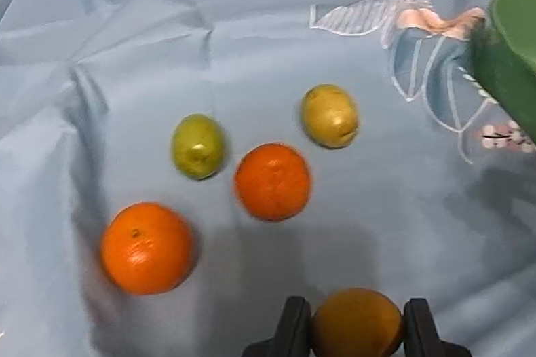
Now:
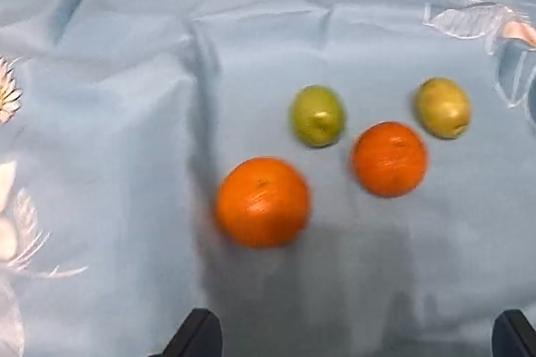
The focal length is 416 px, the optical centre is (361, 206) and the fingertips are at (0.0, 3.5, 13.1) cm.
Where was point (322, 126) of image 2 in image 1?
[200, 158]
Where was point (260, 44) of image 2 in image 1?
[145, 75]
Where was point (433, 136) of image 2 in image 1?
[321, 148]
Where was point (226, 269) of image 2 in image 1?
[122, 318]
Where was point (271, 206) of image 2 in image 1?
[149, 254]
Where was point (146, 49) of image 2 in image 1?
[37, 101]
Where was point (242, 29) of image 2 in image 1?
[126, 63]
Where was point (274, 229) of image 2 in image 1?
[157, 274]
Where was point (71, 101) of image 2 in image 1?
out of view
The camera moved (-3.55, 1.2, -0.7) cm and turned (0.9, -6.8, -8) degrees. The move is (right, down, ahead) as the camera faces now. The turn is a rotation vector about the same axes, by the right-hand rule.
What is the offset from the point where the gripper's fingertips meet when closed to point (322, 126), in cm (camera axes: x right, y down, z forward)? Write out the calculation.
Same point in image 1: (200, 158)
Lens distortion: too large to triangulate
Depth by eye ≈ 23.7 cm
Right of the camera = (x - centre x) * depth / focal length = (322 - 361) * 23.7 / 416 = -2.2 cm
Down from the camera = (y - centre y) * depth / focal length = (126 - 206) * 23.7 / 416 = -4.6 cm
From the fingertips = (right, down, depth) - fingertips = (-2.2, -4.6, 23.7) - (0.0, 3.5, 13.1) = (-2.2, -8.1, 10.6) cm
Between the fingers? no
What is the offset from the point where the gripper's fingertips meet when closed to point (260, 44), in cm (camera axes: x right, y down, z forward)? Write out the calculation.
Same point in image 1: (145, 75)
Lens distortion: too large to triangulate
Depth by eye ≈ 29.0 cm
Right of the camera ≈ -7.6 cm
Down from the camera ≈ -12.2 cm
From the fingertips = (right, down, depth) - fingertips = (-7.6, -12.2, 29.0) - (0.0, 3.5, 13.1) = (-7.6, -15.7, 15.9) cm
Between the fingers? no
